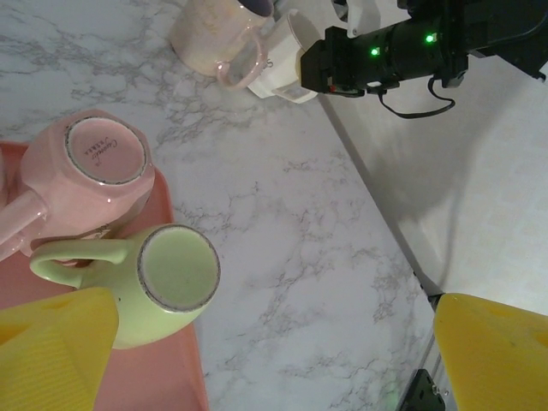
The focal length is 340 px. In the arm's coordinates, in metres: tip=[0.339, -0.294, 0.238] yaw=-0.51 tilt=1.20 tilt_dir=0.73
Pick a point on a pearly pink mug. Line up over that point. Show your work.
Pearly pink mug: at (210, 38)
Where the gripper would land: (77, 368)
Offset right in the image: about 0.024 m
Offset up in the image: about 0.355 m
Image right, in the arm's axes = (cos(yaw), sin(yaw)) = (cos(-0.51), sin(-0.51)) = (0.873, -0.488)
Image up, in the arm's axes = (-sin(yaw), cos(yaw)) = (0.488, 0.873)
Move = offset right * image right + offset up * image up = 0.024 * (0.873, -0.488) + 0.355 * (0.488, 0.873) = (0.194, 0.298) m
New position = tip + move = (0.339, -0.294) + (0.194, 0.298) = (0.533, 0.004) m
Distance to move = sqrt(0.194^2 + 0.298^2) = 0.356 m
Lined up before the move (within 0.02 m)? 0.356 >= 0.02, so no
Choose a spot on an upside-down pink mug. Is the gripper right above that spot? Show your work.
Upside-down pink mug: at (90, 163)
Where the gripper would land: (77, 368)
Offset right in the image: about -0.048 m (measured in the arm's xy plane; from this camera angle, the point appears right of the landing spot)
Offset up in the image: about 0.094 m
Image right, in the arm's axes = (cos(yaw), sin(yaw)) = (cos(-0.51), sin(-0.51)) = (0.873, -0.488)
Image up, in the arm's axes = (-sin(yaw), cos(yaw)) = (0.488, 0.873)
Move = offset right * image right + offset up * image up = -0.048 * (0.873, -0.488) + 0.094 * (0.488, 0.873) = (0.004, 0.105) m
New position = tip + move = (0.339, -0.294) + (0.004, 0.105) = (0.343, -0.189) m
Distance to move = sqrt(0.004^2 + 0.105^2) = 0.105 m
Lined up (within 0.02 m)? 0.105 >= 0.02, so no
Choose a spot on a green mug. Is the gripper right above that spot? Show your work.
Green mug: at (167, 282)
Where the gripper would land: (77, 368)
Offset right in the image: about 0.014 m
Offset up in the image: about 0.041 m
Image right, in the arm's axes = (cos(yaw), sin(yaw)) = (cos(-0.51), sin(-0.51)) = (0.873, -0.488)
Image up, in the arm's axes = (-sin(yaw), cos(yaw)) = (0.488, 0.873)
Move = offset right * image right + offset up * image up = 0.014 * (0.873, -0.488) + 0.041 * (0.488, 0.873) = (0.032, 0.029) m
New position = tip + move = (0.339, -0.294) + (0.032, 0.029) = (0.371, -0.265) m
Distance to move = sqrt(0.032^2 + 0.029^2) = 0.043 m
Lined up (within 0.02 m)? 0.043 >= 0.02, so no
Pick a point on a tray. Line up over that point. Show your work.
Tray: at (184, 377)
Where the gripper would land: (77, 368)
Offset right in the image: about 0.085 m
Offset up in the image: about 0.000 m
Image right, in the arm's axes = (cos(yaw), sin(yaw)) = (cos(-0.51), sin(-0.51)) = (0.873, -0.488)
Image up, in the arm's axes = (-sin(yaw), cos(yaw)) = (0.488, 0.873)
Move = offset right * image right + offset up * image up = 0.085 * (0.873, -0.488) + 0.000 * (0.488, 0.873) = (0.074, -0.041) m
New position = tip + move = (0.339, -0.294) + (0.074, -0.041) = (0.413, -0.335) m
Distance to move = sqrt(0.074^2 + (-0.041)^2) = 0.085 m
Lined up before the move (within 0.02 m)? 0.085 >= 0.02, so no
